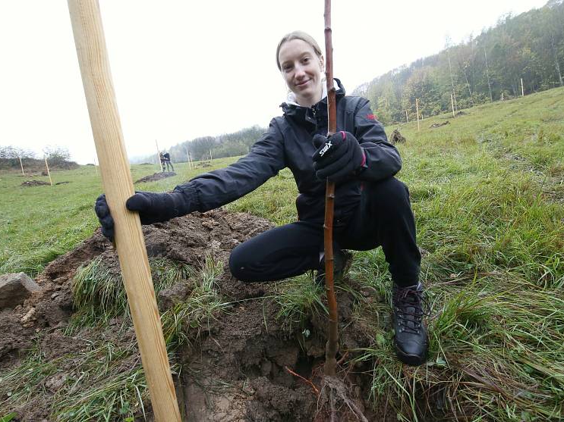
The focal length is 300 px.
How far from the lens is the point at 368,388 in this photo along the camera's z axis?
1.54m

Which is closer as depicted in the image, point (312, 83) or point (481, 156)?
point (312, 83)

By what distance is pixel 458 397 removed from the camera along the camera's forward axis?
132cm

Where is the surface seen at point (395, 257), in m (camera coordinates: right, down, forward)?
(0.63, 0.26, 1.69)

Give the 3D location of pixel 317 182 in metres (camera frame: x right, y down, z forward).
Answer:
(0.22, -0.17, 1.83)

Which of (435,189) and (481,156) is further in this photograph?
(481,156)

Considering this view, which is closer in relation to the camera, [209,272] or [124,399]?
[124,399]

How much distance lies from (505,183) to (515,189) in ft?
0.60

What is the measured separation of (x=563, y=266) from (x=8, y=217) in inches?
528

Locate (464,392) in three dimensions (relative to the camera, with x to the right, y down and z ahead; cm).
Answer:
(79, 79, 132)

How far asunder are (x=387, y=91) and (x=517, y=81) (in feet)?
57.3

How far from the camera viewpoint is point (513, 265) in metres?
2.09

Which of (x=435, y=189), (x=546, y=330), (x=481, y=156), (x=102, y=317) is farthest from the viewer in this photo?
(x=481, y=156)

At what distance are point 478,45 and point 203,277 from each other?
67.2 metres

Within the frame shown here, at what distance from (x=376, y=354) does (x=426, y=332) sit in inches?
11.5

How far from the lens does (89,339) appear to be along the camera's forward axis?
192cm

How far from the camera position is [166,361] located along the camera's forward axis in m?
1.23

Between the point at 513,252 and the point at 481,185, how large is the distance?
1.35 m

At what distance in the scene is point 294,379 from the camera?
1.72 m

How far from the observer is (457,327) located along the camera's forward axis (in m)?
1.58

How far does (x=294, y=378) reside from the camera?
5.65 feet

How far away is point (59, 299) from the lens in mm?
2201

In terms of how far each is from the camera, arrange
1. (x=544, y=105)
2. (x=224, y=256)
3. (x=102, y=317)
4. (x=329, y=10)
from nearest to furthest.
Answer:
(x=329, y=10), (x=102, y=317), (x=224, y=256), (x=544, y=105)
